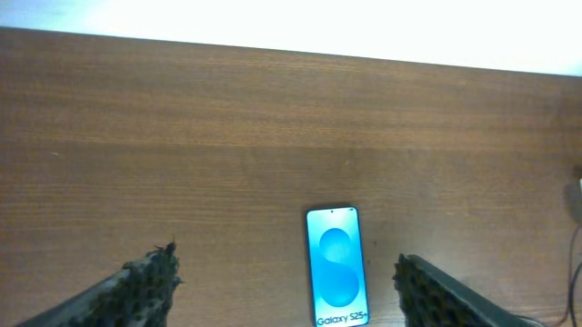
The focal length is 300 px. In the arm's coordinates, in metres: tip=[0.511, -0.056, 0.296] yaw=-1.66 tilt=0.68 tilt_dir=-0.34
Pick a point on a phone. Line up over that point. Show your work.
Phone: pixel (334, 240)
Spot straight below the gripper: (245, 234)
Error right in the picture ≈ 0.119 m
Error up in the picture ≈ -0.006 m
Picture right, in the arm's axes = (cos(yaw), sin(yaw)) = (cos(-1.66), sin(-1.66)) = (-0.089, -0.996)
Picture up, in the arm's axes = (-sin(yaw), cos(yaw)) = (0.996, -0.089)
Move = error right × picture right + error up × picture up = 0.119 × (-0.089, -0.996) + (-0.006) × (0.996, -0.089) = (-0.017, -0.118) m
New position = tip + move = (0.511, -0.056) + (-0.017, -0.118) = (0.494, -0.174) m
Length of the move = √((-0.017)² + (-0.118)²) = 0.119 m
Lined up before moving (within 0.02 m)? 0.119 ≥ 0.02, so no
